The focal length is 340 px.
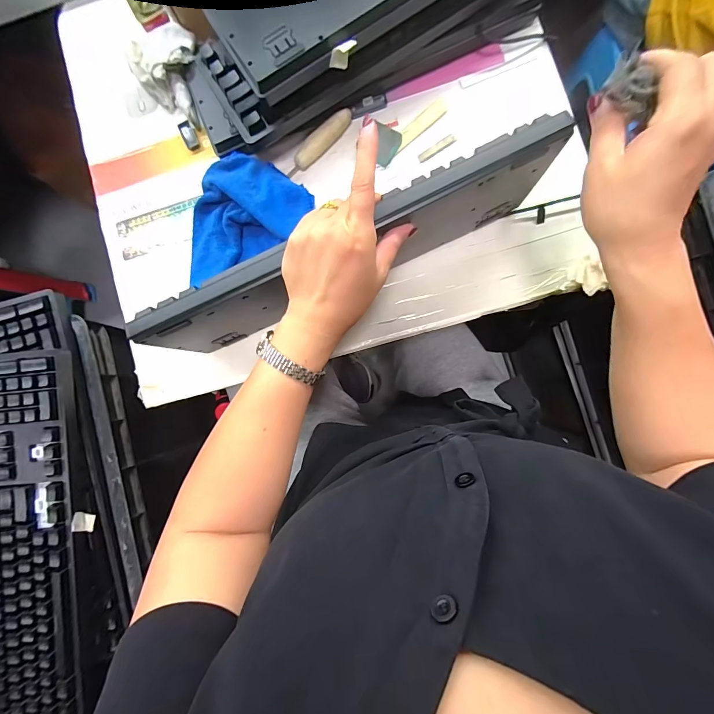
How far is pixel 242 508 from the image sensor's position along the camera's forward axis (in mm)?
276

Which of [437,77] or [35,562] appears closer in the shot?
[35,562]

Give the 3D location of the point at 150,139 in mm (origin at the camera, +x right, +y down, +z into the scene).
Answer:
(-289, -305, 477)

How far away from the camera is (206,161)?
0.47m

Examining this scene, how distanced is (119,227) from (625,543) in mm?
618

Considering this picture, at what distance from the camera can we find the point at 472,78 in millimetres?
440

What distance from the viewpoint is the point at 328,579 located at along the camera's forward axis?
181mm

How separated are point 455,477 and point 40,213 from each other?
1.58 metres

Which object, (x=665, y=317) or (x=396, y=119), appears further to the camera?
(x=396, y=119)

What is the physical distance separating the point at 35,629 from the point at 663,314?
704mm

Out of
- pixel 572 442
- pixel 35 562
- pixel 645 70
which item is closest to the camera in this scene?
pixel 645 70

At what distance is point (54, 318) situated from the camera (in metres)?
0.41

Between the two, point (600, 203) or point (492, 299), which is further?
point (492, 299)

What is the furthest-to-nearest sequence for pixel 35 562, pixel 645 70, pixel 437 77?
1. pixel 437 77
2. pixel 35 562
3. pixel 645 70

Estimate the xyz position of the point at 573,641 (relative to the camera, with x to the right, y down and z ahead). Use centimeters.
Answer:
(8.4, 11.1, 13.2)

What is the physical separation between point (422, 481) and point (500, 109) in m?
0.47

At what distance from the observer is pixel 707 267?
389 millimetres

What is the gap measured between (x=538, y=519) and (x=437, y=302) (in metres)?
0.30

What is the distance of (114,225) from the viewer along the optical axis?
0.47m

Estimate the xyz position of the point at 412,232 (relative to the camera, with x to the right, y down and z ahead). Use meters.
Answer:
(0.052, -0.117, 0.323)

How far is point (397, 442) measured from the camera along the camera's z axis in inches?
12.49

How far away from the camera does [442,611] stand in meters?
0.15

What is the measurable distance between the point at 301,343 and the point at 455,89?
409 millimetres
